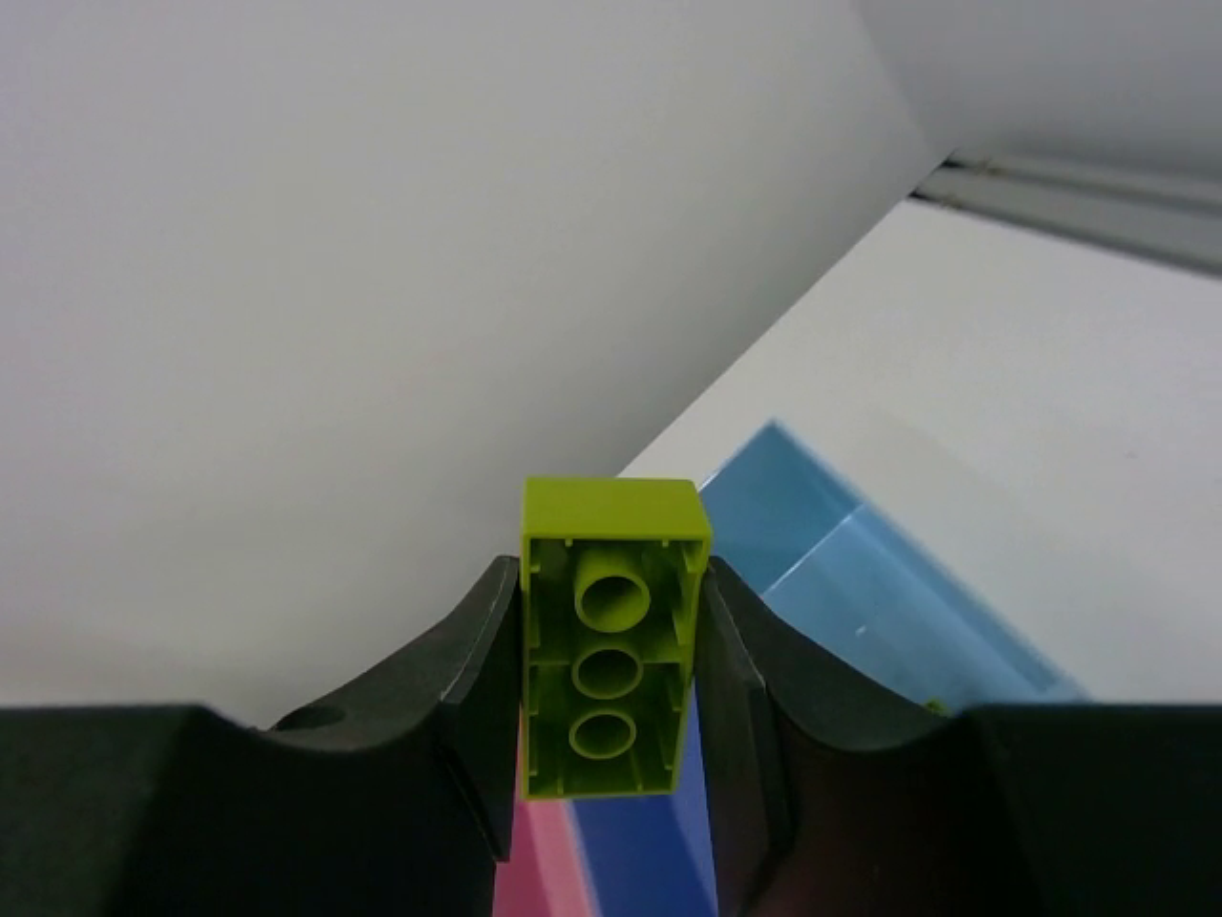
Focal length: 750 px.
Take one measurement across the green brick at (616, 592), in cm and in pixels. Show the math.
Real span ≈ 6.1 cm
Edges: (616, 478), (616, 793)
Apparent span = 793 − 478 = 315 px
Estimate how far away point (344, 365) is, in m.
0.539
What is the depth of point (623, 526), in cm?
12.2
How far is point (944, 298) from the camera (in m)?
0.397
